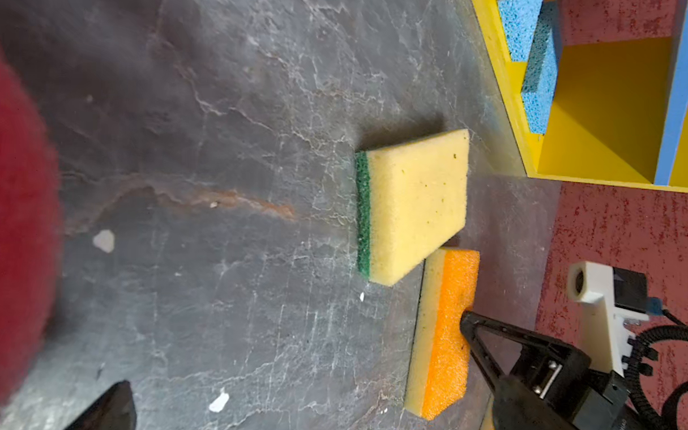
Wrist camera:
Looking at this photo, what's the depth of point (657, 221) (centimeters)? ~76.7 cm
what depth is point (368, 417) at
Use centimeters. ~26.1 cm
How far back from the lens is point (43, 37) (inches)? ~3.4 in
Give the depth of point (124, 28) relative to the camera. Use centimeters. ~10.2 cm
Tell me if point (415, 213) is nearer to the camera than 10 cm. no
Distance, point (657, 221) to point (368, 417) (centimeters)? ~76.7 cm
